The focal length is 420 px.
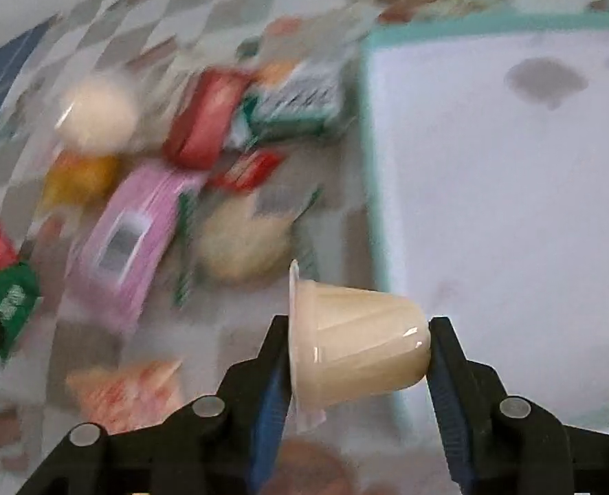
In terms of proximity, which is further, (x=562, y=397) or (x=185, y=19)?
(x=185, y=19)

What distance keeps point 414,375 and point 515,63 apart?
0.219 m

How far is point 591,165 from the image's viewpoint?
18.6 centimetres

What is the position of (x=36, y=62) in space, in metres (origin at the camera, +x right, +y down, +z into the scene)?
(-0.363, -0.230, 0.435)

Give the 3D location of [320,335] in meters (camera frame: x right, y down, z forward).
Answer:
(0.004, 0.022, 0.103)

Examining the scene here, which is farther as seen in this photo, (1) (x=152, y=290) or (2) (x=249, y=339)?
(1) (x=152, y=290)

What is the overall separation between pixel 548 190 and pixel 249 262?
0.508ft

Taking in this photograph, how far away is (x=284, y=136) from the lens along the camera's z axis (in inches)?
9.45

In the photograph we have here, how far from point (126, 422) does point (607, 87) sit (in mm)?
325

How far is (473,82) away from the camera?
0.745ft

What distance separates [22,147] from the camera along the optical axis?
354mm

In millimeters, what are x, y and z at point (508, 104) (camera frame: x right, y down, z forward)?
(117, -83, 215)

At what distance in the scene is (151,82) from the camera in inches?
12.68

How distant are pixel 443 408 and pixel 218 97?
205mm

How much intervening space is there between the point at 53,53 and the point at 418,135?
0.473 metres

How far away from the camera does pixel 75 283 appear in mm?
211

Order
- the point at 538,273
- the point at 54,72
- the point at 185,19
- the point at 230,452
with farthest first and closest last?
the point at 54,72
the point at 185,19
the point at 538,273
the point at 230,452

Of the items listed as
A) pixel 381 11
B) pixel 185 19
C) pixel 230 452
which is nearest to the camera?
pixel 230 452

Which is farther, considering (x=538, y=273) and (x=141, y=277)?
(x=141, y=277)

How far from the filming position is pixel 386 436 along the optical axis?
0.170 m

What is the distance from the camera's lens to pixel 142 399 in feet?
0.588

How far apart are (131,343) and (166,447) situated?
0.176 m

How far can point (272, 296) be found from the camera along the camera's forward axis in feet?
0.699
